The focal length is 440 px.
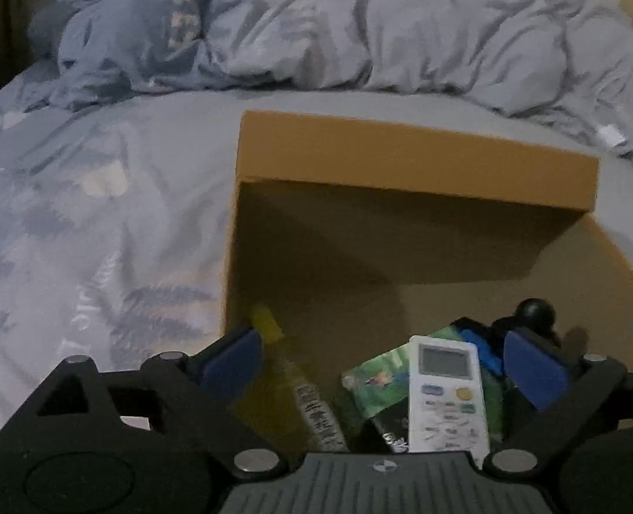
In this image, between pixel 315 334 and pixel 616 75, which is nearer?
pixel 315 334

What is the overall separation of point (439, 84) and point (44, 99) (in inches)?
32.08

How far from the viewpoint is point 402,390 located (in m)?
0.249

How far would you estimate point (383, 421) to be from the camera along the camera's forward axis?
0.235 metres

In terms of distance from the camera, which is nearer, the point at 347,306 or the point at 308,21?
the point at 347,306

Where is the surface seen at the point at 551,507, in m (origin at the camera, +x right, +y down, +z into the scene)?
(0.031, 0.036, 0.047)

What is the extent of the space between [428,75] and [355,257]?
61.6 centimetres

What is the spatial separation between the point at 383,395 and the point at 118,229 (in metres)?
0.324

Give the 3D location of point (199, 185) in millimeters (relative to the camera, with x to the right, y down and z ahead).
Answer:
(-141, -83, 502)

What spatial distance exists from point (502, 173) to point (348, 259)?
0.462ft

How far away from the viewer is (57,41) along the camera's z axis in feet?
2.853

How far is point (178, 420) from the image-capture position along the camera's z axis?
76mm

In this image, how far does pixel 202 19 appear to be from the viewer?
2.560ft

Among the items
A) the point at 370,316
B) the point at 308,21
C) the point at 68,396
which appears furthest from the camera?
the point at 308,21

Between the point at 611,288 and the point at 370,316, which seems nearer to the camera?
the point at 611,288

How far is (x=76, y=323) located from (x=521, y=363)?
336 mm

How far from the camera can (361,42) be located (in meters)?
0.778

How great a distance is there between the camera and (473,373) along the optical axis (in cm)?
24.5

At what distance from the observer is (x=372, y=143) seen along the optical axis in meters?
0.290

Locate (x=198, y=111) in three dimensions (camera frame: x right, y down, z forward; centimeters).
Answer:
(-20.1, -23.4, 67.3)

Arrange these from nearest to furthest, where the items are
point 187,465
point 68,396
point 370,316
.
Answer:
point 187,465
point 68,396
point 370,316

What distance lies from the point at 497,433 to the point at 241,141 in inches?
9.81

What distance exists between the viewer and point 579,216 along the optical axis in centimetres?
31.7
